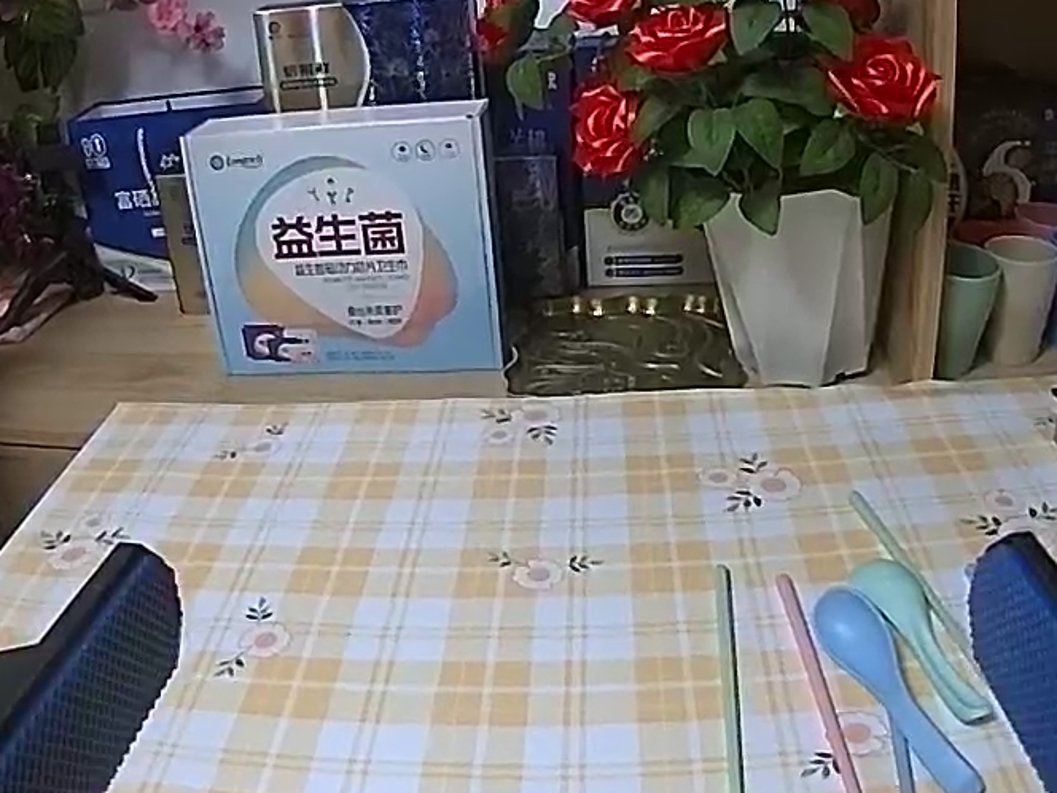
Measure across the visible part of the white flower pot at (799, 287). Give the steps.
Actual size ≈ 13.3 cm
Edges: (720, 288), (881, 288)
Apparent size = 881 − 720 = 161 px
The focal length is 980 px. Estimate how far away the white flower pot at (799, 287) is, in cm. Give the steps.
Distance from the camera = focal length × actual size ÷ apparent size = 980 × 13.3 ÷ 161 = 81.0 cm
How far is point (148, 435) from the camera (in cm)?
73.5
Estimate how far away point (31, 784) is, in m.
0.075
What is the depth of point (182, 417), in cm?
76.1
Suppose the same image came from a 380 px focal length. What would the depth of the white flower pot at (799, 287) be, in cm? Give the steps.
Distance from the camera = focal length × actual size ÷ apparent size = 380 × 13.3 ÷ 161 = 31.4 cm
